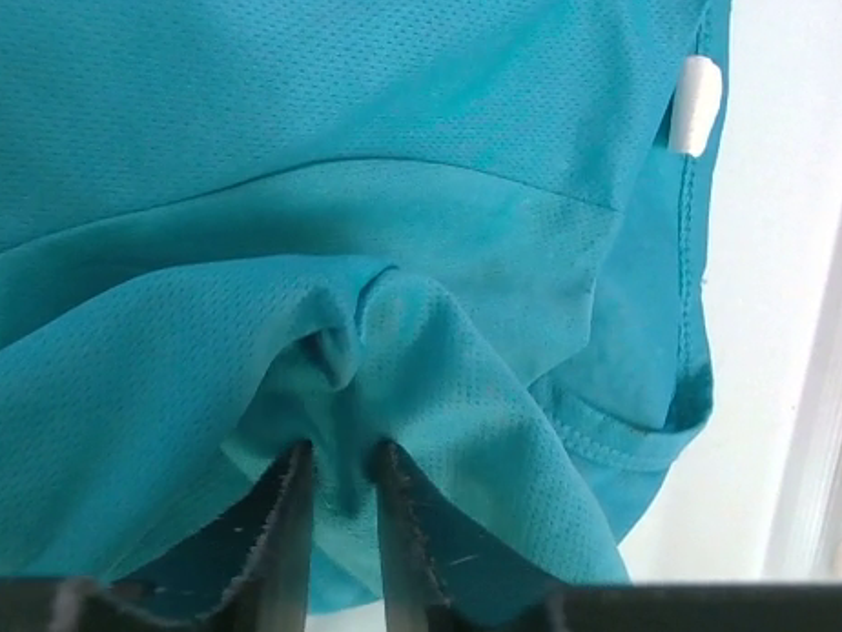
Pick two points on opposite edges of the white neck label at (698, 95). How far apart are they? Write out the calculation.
Physical size ≈ 2.7 cm
Edges: (686, 156), (706, 56)
Size in the image = √((706 - 686)² + (156 - 56)²) = 102 px
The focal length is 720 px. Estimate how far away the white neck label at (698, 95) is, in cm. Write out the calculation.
Distance from the camera = focal length × physical size / size in the image = 720 × 2.7 / 102 = 19.1 cm
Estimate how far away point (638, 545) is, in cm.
25.5
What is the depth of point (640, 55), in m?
0.174
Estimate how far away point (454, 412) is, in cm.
14.5
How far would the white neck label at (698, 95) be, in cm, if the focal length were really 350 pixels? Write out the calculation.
Distance from the camera = focal length × physical size / size in the image = 350 × 2.7 / 102 = 9.3 cm
